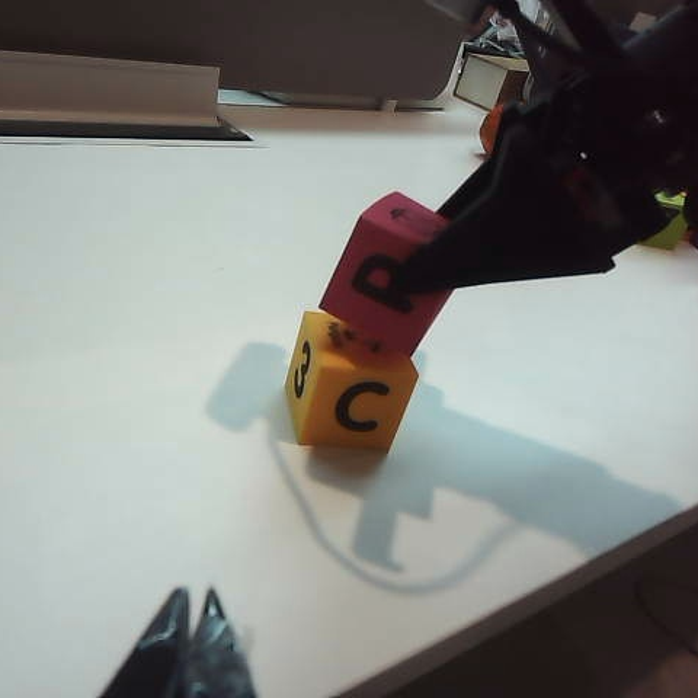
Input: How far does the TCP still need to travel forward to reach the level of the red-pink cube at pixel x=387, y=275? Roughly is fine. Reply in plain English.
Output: Moving straight along its axis, the tool tip reaches the level of the red-pink cube at pixel x=387, y=275 after 21 centimetres.
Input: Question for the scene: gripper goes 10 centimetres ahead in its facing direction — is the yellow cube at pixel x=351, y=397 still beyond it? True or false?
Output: true
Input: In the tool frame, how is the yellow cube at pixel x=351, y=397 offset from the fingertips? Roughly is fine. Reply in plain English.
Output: Using the gripper's own axes, the move from the fingertips to the yellow cube at pixel x=351, y=397 is 5 centimetres to the right, 10 centimetres down and 21 centimetres forward.
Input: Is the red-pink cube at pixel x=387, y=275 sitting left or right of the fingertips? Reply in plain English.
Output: To grasp the red-pink cube at pixel x=387, y=275, the jaws have to slide right.
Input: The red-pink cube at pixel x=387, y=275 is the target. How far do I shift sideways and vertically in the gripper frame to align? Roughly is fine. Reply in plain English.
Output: The sideways and vertical offset from the gripper's axis to the red-pink cube at pixel x=387, y=275 is 7 centimetres to the right and 4 centimetres down.
